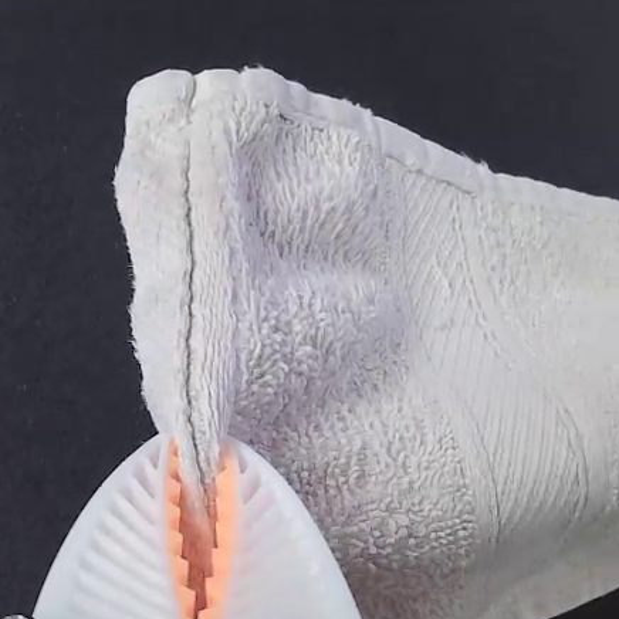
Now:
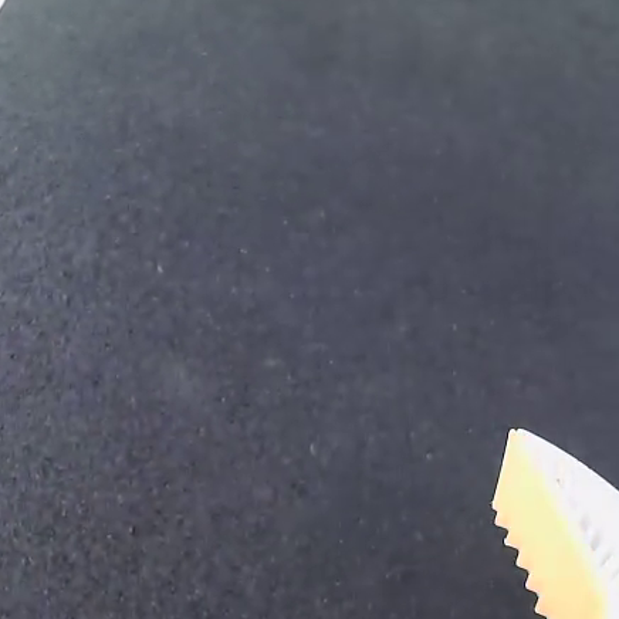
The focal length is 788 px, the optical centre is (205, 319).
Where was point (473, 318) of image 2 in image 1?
[87, 112]
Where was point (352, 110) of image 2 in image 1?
out of view
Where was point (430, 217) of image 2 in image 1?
[37, 2]
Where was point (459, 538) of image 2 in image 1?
[86, 405]
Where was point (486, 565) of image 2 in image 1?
[127, 436]
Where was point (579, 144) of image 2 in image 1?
out of view
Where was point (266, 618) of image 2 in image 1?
out of view
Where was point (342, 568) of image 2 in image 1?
out of view
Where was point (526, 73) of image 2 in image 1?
out of view
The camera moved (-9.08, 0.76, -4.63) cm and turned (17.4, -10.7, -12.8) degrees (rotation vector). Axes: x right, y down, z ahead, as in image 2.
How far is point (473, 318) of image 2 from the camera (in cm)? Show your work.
Same point in image 1: (87, 112)
Lens distortion: too large to triangulate
Estimated depth ~ 29.6 cm
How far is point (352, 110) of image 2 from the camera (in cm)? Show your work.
Same point in image 1: out of view, so can't triangulate
Estimated depth ~ 37.4 cm
